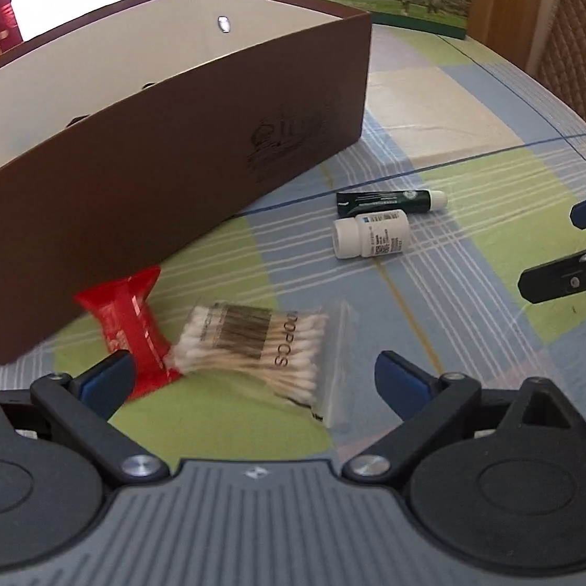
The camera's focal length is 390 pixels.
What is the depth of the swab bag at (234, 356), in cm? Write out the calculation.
Real size ≈ 9.6 cm
Endpoints: (170, 351), (348, 365)
Size in the image = sqrt((348 - 170)^2 + (365 - 351)^2) = 179 px
Depth = focal length * real size / size in the image = 390 * 9.6 / 179 = 20.9 cm
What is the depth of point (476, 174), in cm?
29.4
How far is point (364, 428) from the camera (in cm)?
18.0
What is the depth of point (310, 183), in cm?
29.7
